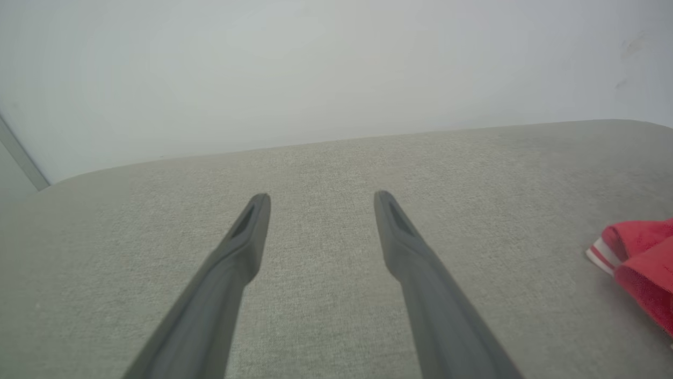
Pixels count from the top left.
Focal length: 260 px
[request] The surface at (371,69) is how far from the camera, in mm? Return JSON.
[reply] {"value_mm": 521}
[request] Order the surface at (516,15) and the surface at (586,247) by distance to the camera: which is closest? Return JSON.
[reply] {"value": "surface at (586,247)"}
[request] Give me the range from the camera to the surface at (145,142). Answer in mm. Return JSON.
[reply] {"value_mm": 556}
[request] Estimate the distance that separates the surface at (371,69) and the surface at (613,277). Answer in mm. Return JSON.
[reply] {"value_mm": 474}
